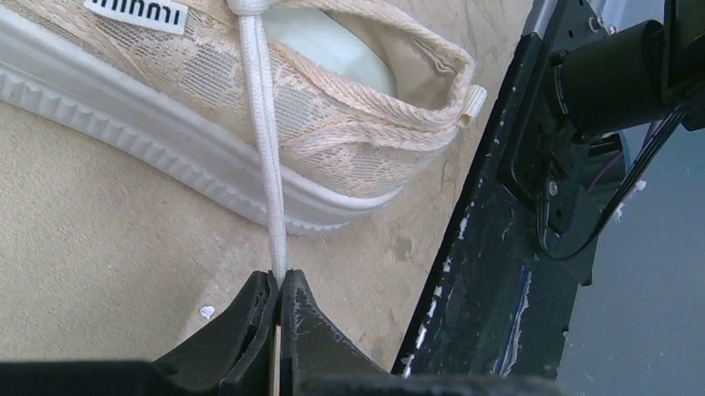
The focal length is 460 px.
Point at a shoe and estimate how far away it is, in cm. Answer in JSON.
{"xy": [109, 34], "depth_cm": 11.7}
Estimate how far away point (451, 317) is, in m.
0.247
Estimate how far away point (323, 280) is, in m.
0.210
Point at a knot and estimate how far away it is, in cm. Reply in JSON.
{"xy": [249, 4], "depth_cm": 12.2}
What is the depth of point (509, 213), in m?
0.287
